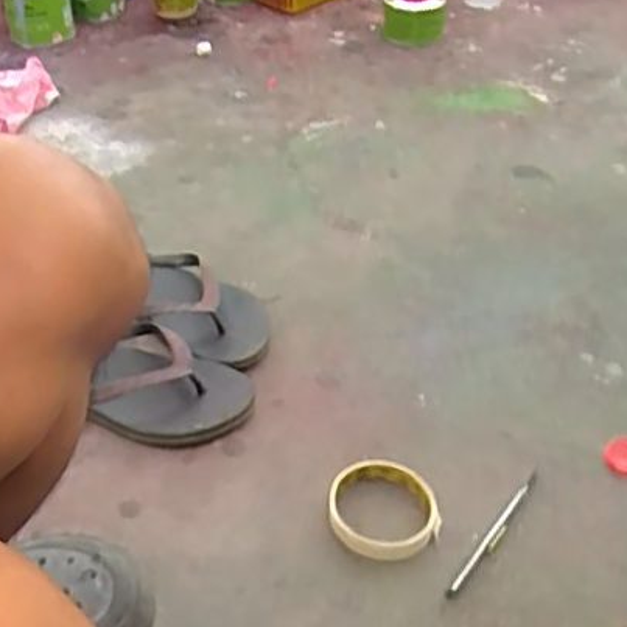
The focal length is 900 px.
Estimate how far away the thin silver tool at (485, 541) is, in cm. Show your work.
Opposite edges: (536, 475), (445, 597)
Real span parallel to the image plane ≈ 12.0 cm
Span in pixels = sqrt((536 - 445)^2 + (597 - 475)^2) = 152 px
Distance from the camera = focal length * real span / span in pixels = 900 * 12.0 / 152 = 71.1 cm
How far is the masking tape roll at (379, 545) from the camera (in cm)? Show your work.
Opposite edges: (327, 511), (440, 512)
Real span parallel to the image plane ≈ 9.1 cm
Span in pixels = sqrt((440 - 327)^2 + (512 - 511)^2) = 113 px
Distance from the camera = focal length * real span / span in pixels = 900 * 9.1 / 113 = 72.5 cm
